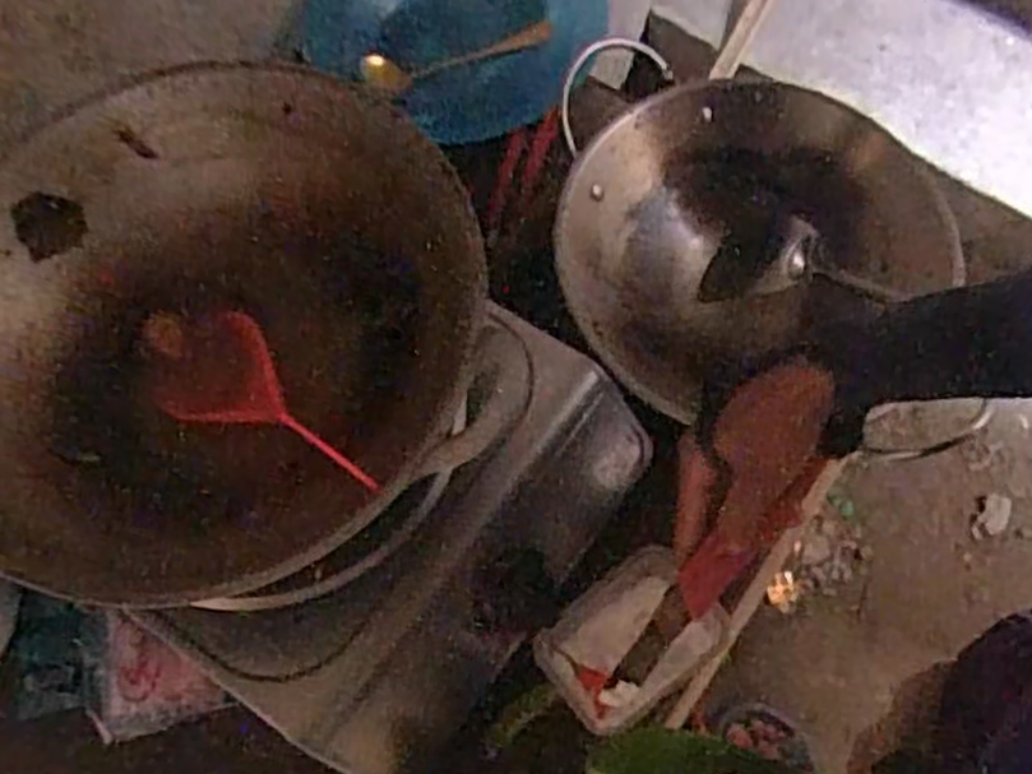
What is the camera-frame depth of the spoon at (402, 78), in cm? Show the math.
Edges: (358, 74), (549, 37)
Real size across the line of sight ≈ 14.8 cm
Size in pixels = √((549 - 358)² + (74 - 37)²) = 195 px
Focal length ≈ 940 px
Depth = focal length × real size / size in pixels = 940 × 14.8 / 195 = 71.3 cm
